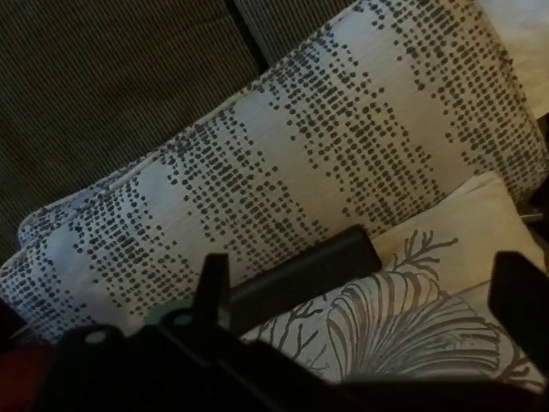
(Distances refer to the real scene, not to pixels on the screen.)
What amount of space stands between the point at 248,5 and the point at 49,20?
8.77 inches

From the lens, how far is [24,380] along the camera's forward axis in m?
0.60

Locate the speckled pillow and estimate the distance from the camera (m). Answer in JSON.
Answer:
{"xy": [321, 130], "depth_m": 0.448}

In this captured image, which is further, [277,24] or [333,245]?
[277,24]

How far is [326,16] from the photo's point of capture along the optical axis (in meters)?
0.55

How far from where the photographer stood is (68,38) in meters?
0.56

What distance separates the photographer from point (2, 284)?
1.680 ft

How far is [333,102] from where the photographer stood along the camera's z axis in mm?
447

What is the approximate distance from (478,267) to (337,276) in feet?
0.43

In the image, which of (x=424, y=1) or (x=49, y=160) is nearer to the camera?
(x=424, y=1)

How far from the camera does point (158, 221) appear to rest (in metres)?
0.46

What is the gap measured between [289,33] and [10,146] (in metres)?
0.36

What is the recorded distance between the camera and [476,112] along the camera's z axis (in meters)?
0.46

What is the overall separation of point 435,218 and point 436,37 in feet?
0.56

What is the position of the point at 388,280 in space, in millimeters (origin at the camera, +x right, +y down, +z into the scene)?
(109, 72, 470)

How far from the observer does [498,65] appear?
463 millimetres

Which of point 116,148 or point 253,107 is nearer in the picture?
point 253,107

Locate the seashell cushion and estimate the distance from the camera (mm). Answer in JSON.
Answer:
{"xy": [422, 323], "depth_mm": 431}

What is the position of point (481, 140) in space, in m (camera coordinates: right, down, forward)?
(0.199, -0.063, 0.472)
